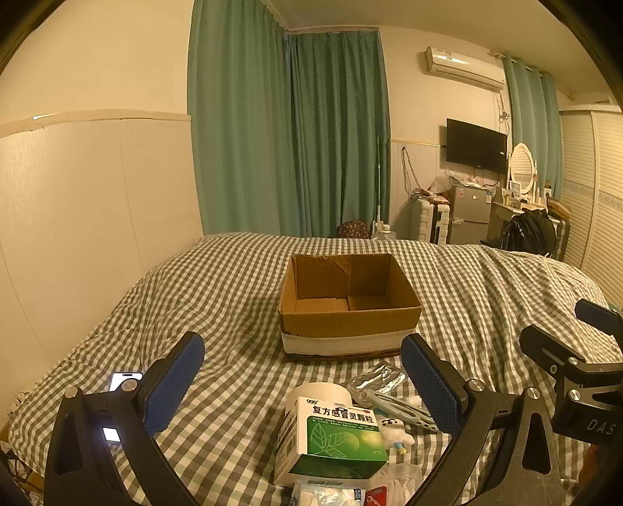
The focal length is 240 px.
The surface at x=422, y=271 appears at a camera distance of 0.574 m.
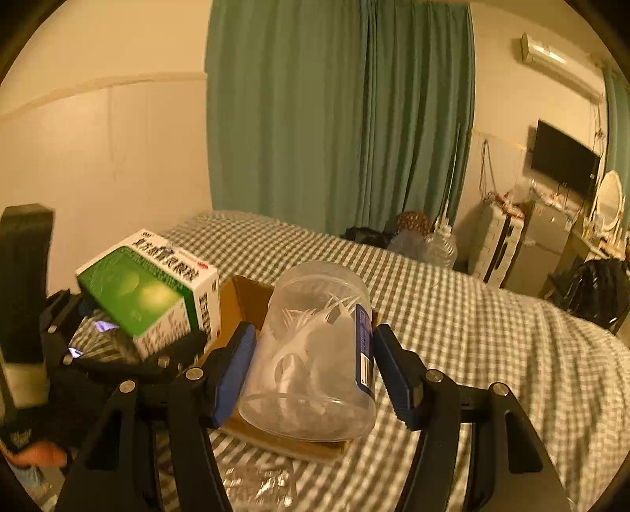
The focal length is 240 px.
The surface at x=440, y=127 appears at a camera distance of 1.577 m.
